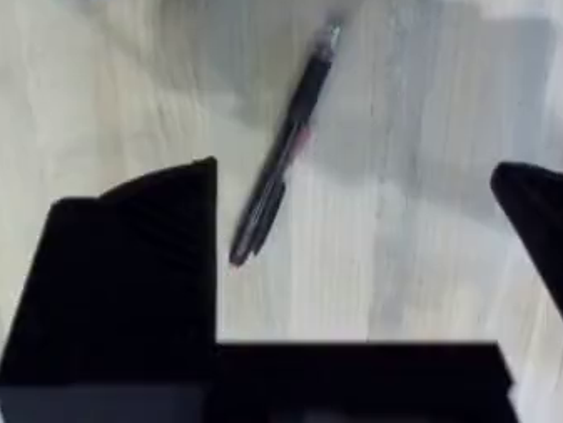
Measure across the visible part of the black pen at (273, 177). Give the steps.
True span ≈ 14.6 cm
Edge pixels: (239, 265), (337, 18)
Apparent span = √((337 − 239)² + (265 − 18)²) = 266 px
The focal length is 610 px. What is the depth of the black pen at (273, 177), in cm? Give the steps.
Depth = focal length × true span ÷ apparent span = 610 × 14.6 ÷ 266 = 33.5 cm
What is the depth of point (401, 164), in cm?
31.5
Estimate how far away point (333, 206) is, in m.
0.329
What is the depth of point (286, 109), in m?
0.309
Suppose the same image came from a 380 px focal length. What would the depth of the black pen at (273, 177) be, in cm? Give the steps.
Depth = focal length × true span ÷ apparent span = 380 × 14.6 ÷ 266 = 20.9 cm
